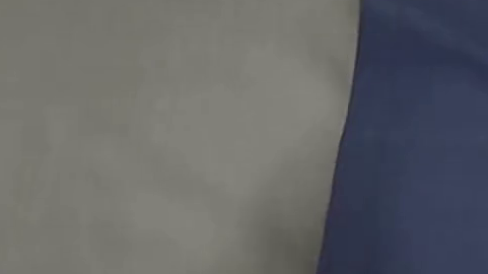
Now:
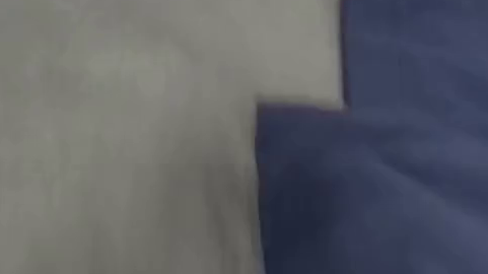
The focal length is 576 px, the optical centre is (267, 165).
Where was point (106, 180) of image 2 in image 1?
[165, 271]
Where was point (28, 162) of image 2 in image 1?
[96, 256]
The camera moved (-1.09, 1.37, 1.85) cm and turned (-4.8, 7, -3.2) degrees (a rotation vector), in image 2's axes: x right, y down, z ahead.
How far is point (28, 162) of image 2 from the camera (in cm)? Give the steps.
In image 1: (96, 256)
Lens distortion: too large to triangulate
Depth by eye: about 18.2 cm
